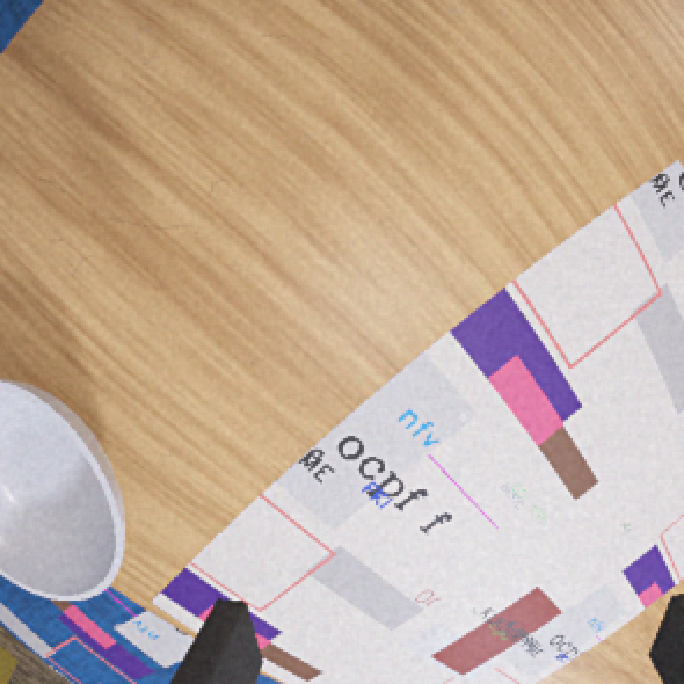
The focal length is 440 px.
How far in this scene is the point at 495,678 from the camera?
0.609ft

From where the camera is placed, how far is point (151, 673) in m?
0.18

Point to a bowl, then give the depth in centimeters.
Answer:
[31,488], 15.2 centimeters

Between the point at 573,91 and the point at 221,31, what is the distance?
0.12 metres

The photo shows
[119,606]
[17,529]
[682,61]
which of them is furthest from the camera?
[119,606]

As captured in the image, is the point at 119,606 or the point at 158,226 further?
the point at 119,606

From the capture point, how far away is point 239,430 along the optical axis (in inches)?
5.99

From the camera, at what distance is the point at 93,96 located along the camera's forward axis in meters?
0.13

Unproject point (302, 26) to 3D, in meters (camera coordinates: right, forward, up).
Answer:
(-0.017, 0.123, 0.107)

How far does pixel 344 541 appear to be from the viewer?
0.16 metres

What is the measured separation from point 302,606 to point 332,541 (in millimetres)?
41

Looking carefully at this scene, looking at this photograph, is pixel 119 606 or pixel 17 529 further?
pixel 119 606

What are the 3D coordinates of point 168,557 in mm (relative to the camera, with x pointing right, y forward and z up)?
(-79, 164, -87)

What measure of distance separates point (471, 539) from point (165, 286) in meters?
0.15

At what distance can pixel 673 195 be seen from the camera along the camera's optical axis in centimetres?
13.1

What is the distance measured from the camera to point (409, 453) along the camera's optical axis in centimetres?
15.4

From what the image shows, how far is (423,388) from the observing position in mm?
149

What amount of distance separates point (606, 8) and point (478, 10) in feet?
0.17
